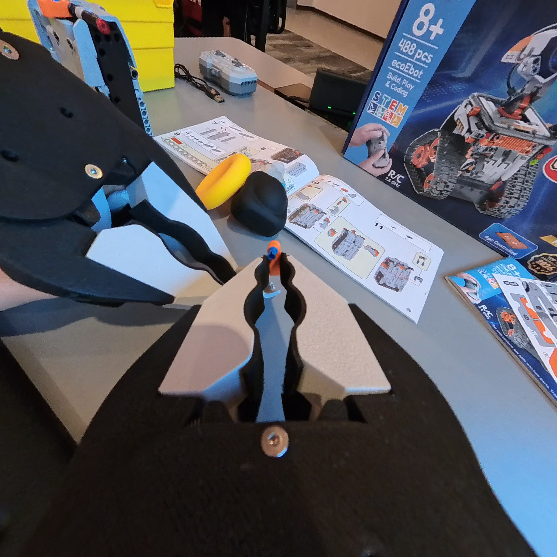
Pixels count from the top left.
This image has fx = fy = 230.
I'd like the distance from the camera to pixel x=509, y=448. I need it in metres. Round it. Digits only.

0.17

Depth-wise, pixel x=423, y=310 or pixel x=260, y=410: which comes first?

pixel x=260, y=410

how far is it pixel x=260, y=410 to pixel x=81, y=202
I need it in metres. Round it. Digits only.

0.15

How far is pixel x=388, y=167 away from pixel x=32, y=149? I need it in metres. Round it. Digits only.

0.37

